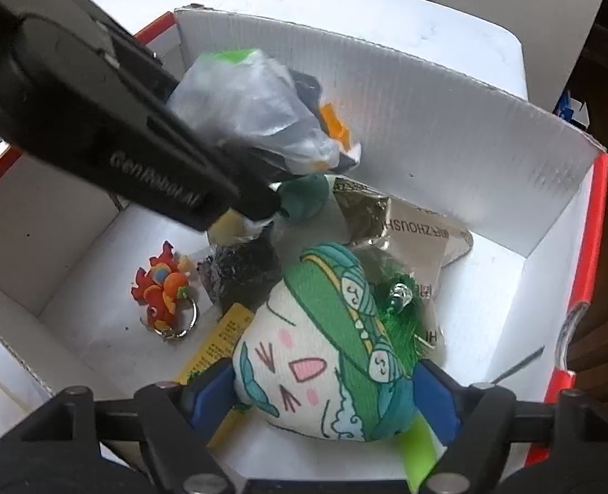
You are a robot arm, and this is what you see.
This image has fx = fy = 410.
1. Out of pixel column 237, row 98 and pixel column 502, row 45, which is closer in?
Pixel column 237, row 98.
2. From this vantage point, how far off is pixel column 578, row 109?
45.5 inches.
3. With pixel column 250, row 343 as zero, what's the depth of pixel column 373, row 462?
2.3 inches.
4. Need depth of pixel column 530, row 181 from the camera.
8.0 inches.
